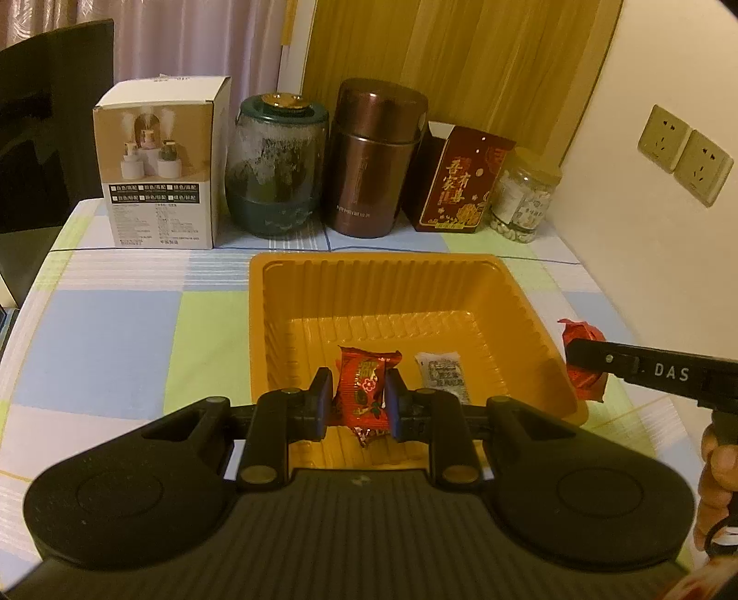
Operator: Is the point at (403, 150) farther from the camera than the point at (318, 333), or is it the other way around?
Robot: The point at (403, 150)
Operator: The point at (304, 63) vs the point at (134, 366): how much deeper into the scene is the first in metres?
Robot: 0.111 meters
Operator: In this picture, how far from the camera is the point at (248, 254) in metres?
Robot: 0.389 meters
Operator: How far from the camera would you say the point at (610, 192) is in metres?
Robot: 0.465 meters
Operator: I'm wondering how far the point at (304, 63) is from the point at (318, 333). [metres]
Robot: 0.336 meters
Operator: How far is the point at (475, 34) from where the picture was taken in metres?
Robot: 0.362 meters
